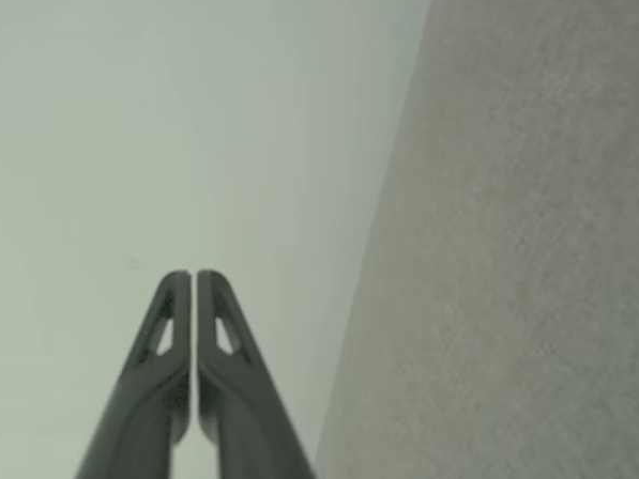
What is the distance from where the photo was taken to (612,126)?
0.624ft

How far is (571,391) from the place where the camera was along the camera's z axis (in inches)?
8.10

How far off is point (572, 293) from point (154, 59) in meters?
0.443

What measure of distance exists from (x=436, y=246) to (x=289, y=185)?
1.003ft

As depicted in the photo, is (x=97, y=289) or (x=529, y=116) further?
(x=97, y=289)

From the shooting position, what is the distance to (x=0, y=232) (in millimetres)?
536

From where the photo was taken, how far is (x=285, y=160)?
22.66 inches

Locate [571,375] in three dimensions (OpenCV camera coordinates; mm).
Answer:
(86, 48, 206)

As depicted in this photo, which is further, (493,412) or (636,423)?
(493,412)

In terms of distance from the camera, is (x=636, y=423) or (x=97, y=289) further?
(x=97, y=289)

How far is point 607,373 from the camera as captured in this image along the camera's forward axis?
191mm

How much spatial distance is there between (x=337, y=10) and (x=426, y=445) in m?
0.405

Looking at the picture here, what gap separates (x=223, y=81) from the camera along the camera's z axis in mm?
534

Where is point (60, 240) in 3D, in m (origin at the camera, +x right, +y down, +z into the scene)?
(-0.296, -0.001, 0.557)

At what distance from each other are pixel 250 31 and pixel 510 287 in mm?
387

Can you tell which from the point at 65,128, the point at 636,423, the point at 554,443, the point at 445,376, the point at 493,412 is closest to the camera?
the point at 636,423

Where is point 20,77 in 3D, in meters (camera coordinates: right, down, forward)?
(-0.301, -0.169, 0.485)

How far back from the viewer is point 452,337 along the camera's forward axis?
0.926 feet

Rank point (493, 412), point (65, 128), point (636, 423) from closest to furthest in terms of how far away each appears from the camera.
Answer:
1. point (636, 423)
2. point (493, 412)
3. point (65, 128)

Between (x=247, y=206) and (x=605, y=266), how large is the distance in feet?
1.415

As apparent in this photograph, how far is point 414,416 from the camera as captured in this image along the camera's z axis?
12.76 inches

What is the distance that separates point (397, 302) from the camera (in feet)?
1.158

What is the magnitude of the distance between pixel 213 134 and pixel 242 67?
0.238ft
